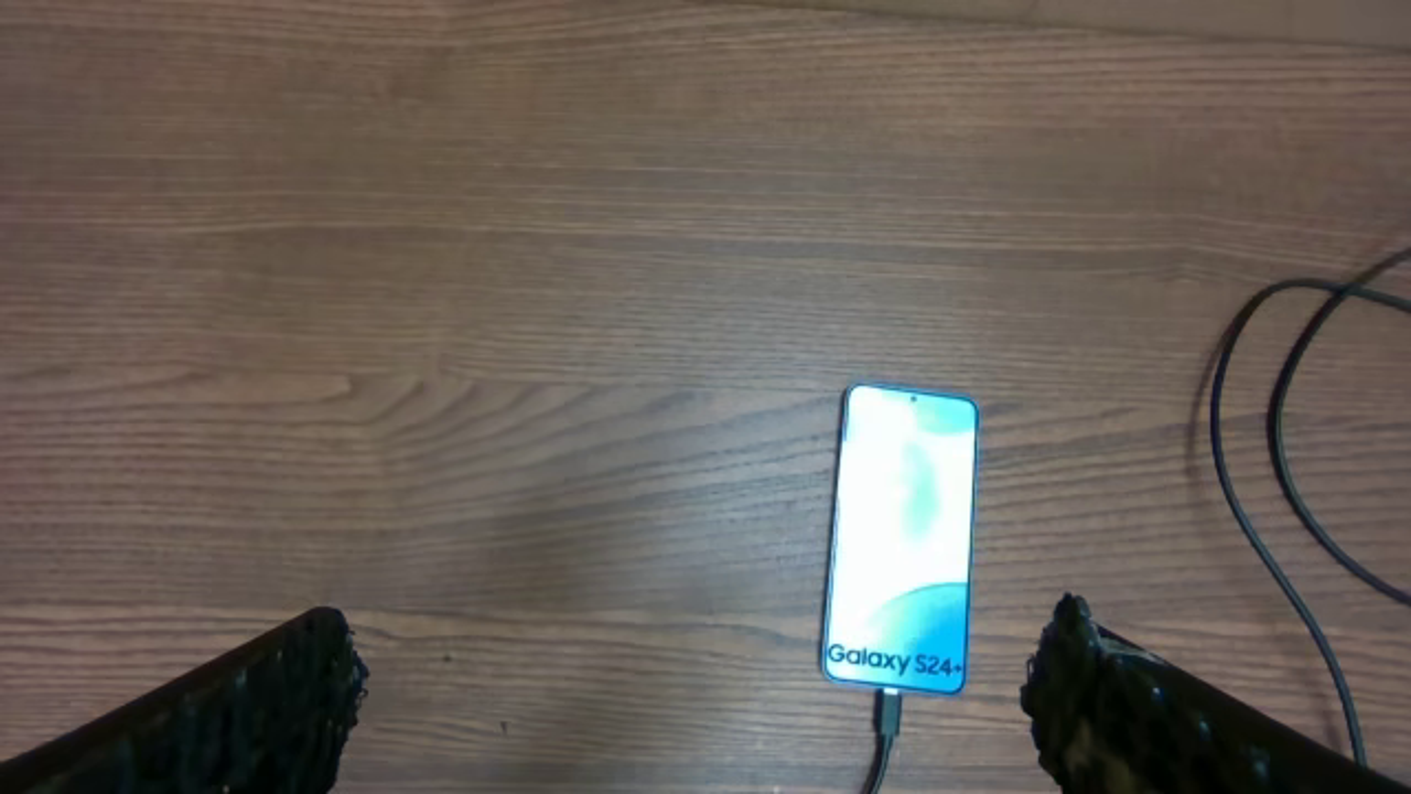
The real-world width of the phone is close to 0.07 m.
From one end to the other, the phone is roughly 0.16 m.
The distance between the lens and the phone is 0.39 m.
